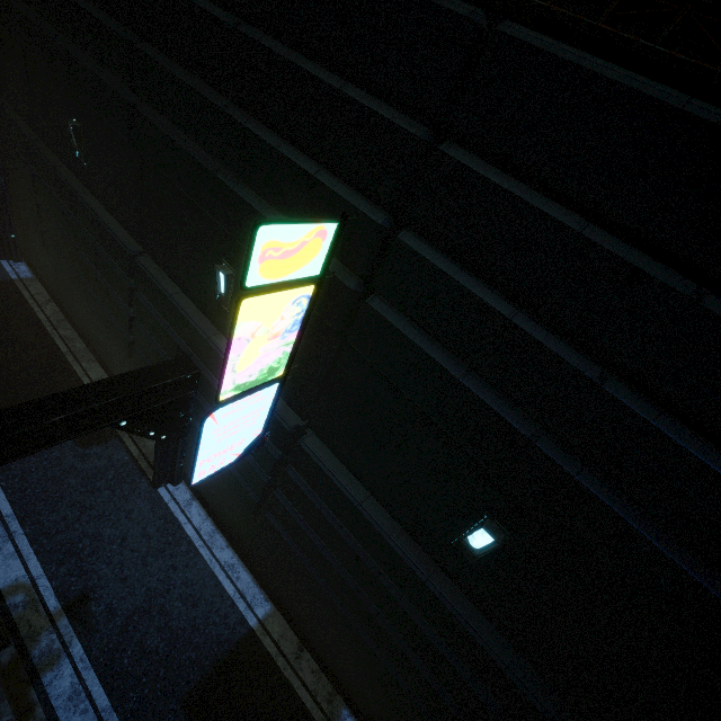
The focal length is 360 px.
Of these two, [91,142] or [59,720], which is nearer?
[59,720]

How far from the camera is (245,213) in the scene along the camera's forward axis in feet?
18.4

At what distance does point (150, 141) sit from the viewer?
6609mm

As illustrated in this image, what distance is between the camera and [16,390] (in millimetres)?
11055

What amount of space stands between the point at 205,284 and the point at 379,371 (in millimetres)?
4356

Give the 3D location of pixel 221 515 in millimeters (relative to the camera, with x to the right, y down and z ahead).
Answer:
(-4031, 4488, 10445)

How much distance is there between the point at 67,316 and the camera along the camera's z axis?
13750 mm

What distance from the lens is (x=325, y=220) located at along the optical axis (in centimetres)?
399

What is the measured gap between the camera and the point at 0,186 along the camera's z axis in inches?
505

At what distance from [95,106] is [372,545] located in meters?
10.2

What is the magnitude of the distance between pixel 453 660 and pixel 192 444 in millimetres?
8045

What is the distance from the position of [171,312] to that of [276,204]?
4.40m

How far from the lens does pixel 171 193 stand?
707cm

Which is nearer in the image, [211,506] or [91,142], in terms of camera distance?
[91,142]

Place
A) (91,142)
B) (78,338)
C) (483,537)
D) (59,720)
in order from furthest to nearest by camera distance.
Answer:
(78,338) → (91,142) → (59,720) → (483,537)

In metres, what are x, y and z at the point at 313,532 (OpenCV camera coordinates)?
(-0.95, 3.50, 7.35)

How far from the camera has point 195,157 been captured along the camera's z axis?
5.96 metres

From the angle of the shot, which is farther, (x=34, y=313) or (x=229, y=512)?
(x=34, y=313)

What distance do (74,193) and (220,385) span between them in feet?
29.0

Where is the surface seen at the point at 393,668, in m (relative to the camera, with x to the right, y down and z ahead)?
(0.65, 5.99, 7.00)

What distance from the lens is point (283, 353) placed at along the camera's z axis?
209 inches

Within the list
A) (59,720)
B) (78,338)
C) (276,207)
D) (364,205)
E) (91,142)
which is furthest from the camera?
(78,338)

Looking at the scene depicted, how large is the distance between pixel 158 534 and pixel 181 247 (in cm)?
765
